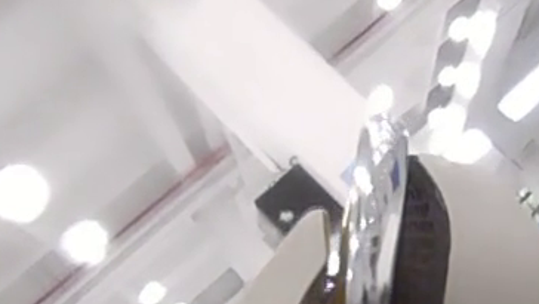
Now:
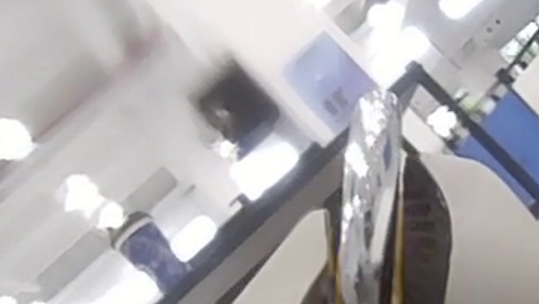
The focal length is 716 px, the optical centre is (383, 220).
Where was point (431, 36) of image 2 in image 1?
[492, 137]
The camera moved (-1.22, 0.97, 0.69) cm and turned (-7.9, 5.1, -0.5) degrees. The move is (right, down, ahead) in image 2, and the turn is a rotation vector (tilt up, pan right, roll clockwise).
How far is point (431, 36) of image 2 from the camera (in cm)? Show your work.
Match in image 1: (492, 137)
Lens distortion: small
With the camera's turn undone = (492, 137) rotated by (7.9, -5.1, 0.5) degrees = (431, 37)
Disparity in y = 37 - 36 = 1 px, too small to triangulate
Depth by eye ~ 681.6 cm
